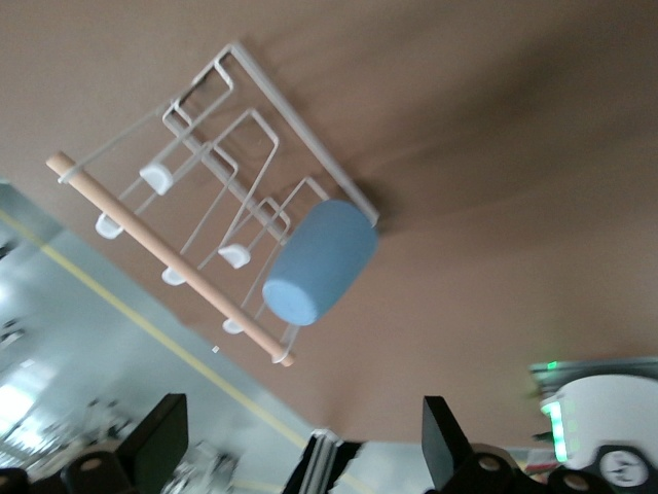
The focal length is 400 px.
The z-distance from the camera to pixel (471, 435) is 744 millimeters.
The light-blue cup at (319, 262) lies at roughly 332 millimeters from the camera.
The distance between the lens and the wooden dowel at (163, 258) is 312 millimeters.
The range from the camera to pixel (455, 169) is 371 millimeters.
